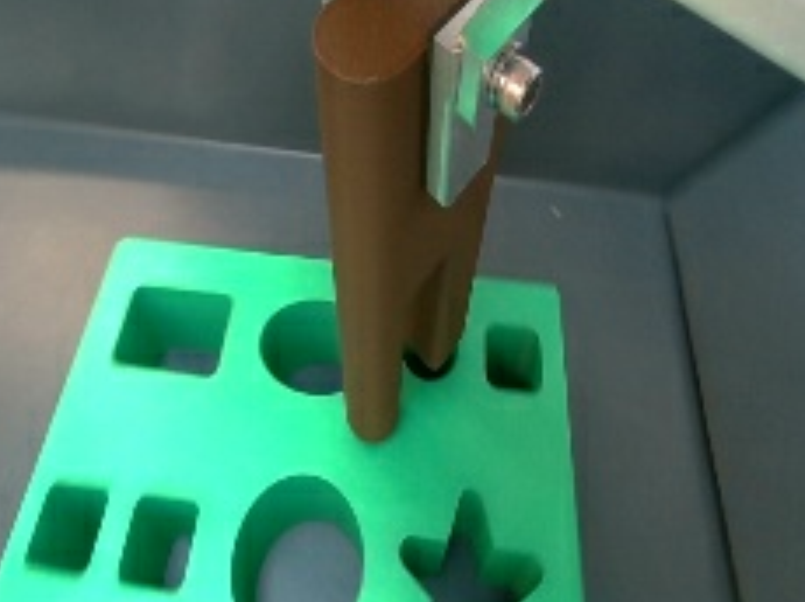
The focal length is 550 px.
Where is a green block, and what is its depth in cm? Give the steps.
Pixel: (180, 425)
Edge pixels: (36, 465), (572, 465)
Apparent span = 572 - 36 = 536 px
True span ≈ 23.3 cm
Depth = focal length × true span / apparent span = 550 × 23.3 / 536 = 23.9 cm
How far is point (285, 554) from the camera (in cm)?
26.3
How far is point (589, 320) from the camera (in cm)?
32.9
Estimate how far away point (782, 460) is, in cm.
25.8
